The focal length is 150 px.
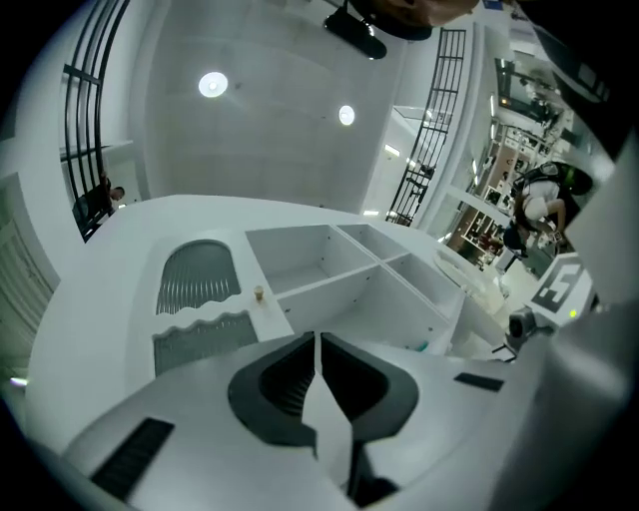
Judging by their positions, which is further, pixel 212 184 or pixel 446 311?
pixel 212 184

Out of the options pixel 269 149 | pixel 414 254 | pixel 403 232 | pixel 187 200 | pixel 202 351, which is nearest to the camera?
pixel 202 351

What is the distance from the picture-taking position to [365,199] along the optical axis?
580.9 cm

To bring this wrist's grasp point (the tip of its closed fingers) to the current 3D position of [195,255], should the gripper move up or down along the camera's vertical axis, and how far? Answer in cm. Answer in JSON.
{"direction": "up", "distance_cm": 6.1}

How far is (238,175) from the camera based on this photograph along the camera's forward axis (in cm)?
361.9

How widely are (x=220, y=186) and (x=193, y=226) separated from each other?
363.4 cm

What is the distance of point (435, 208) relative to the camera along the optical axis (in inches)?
128.88

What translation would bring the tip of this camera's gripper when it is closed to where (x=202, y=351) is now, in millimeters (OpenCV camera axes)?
(-191, 96, 71)

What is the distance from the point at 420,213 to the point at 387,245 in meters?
3.880

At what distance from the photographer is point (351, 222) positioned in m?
1.591

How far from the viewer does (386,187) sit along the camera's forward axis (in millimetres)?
5640

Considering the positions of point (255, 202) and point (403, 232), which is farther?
point (403, 232)

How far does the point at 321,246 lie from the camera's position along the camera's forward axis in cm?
75.7

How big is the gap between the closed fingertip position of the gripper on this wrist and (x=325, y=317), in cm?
45.4

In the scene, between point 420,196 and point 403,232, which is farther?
point 420,196

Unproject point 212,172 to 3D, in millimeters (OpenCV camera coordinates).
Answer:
(-2815, -2290, 3208)

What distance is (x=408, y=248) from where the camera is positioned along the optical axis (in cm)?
139.3

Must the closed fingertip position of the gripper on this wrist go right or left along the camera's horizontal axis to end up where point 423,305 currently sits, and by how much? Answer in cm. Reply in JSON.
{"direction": "right", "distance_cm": 31.9}

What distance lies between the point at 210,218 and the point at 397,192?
203.28 inches

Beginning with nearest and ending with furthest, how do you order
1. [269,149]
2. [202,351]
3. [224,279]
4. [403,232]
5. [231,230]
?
[202,351] < [224,279] < [231,230] < [403,232] < [269,149]

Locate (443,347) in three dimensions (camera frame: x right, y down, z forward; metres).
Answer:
(0.326, 0.233, 0.289)

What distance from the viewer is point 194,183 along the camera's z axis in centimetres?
310.3

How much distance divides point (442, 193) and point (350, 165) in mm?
3217

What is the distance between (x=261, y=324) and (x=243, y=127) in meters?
4.733

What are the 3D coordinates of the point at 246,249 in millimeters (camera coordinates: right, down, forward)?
(-202, -25, 400)

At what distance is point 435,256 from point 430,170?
4.056m

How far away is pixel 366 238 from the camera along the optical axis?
0.866m
